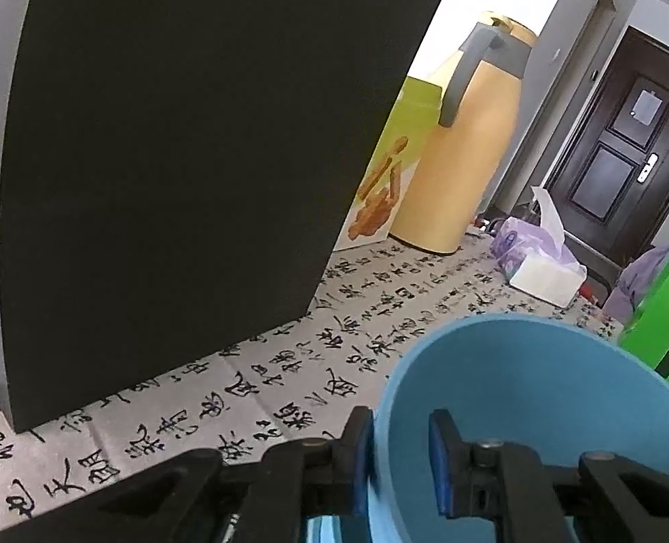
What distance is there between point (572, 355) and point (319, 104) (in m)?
0.202

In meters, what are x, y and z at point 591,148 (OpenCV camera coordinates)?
(2.568, -1.292, 4.589)

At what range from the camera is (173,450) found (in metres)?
0.273

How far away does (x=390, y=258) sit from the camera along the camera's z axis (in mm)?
612

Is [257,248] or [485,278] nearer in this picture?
[257,248]

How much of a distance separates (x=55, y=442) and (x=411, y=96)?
46.0cm

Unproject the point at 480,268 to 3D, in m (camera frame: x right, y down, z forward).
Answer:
(0.207, -0.005, 0.703)

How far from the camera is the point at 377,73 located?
1.043ft

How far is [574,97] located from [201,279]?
472.7cm

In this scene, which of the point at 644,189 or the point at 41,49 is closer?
the point at 41,49

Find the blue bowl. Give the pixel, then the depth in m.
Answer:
[546, 420], 0.208 m

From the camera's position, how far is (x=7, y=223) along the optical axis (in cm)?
17.9

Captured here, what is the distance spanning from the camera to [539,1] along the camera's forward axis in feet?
8.197

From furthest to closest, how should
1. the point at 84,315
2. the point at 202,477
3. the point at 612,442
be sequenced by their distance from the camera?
the point at 84,315
the point at 612,442
the point at 202,477

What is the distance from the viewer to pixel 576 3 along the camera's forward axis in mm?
2732

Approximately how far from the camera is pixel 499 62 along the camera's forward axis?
0.577 metres

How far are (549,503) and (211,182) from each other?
0.236m

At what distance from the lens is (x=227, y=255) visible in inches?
12.27
